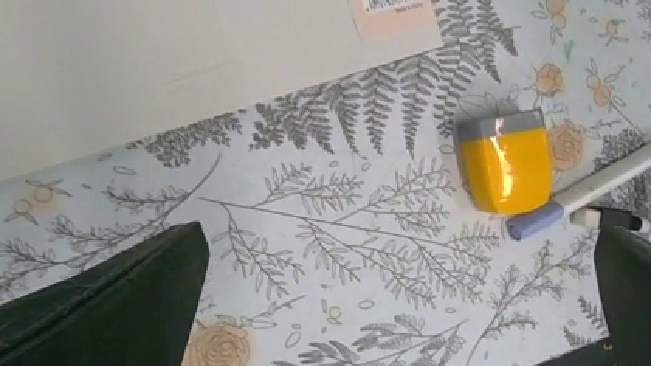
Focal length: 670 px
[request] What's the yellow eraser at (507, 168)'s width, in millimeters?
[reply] 47 mm.
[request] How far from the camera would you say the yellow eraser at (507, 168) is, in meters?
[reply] 0.341 m.
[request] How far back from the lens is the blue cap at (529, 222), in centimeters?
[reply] 36.2 cm.
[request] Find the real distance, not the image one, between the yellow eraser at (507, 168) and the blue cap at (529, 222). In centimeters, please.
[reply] 3.9 cm.
